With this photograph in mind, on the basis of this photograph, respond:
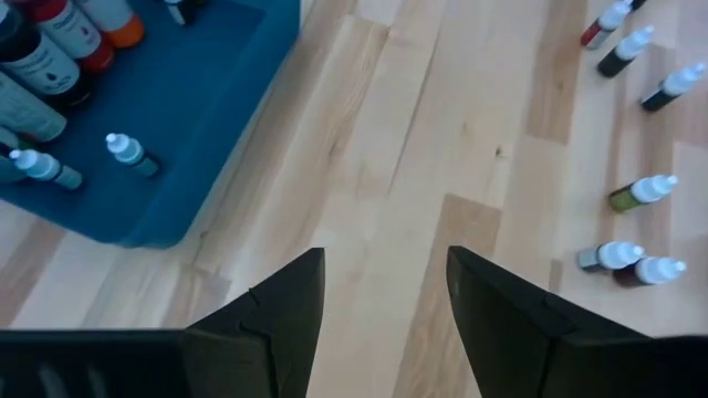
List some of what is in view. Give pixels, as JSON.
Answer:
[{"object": "tray", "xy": [166, 165]}]

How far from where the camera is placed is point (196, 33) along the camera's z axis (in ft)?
1.071

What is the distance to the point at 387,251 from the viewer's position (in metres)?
0.269

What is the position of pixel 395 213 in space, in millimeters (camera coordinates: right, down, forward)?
(30, 9, 279)

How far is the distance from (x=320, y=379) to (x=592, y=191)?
0.843 ft

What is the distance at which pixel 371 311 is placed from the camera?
10.06 inches

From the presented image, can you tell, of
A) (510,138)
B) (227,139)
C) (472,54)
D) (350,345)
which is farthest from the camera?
(472,54)

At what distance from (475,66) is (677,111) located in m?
0.184

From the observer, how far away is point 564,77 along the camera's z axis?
0.324 metres

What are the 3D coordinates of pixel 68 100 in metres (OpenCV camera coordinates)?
(-0.229, -0.081, 0.281)

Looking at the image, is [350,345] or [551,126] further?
[551,126]

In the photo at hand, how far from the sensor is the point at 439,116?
30.7 cm

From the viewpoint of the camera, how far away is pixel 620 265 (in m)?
0.238

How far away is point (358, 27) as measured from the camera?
1.098 feet

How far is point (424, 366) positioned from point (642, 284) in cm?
16.7

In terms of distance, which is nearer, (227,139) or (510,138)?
(227,139)

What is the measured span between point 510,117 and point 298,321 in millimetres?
292

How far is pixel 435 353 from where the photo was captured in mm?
248
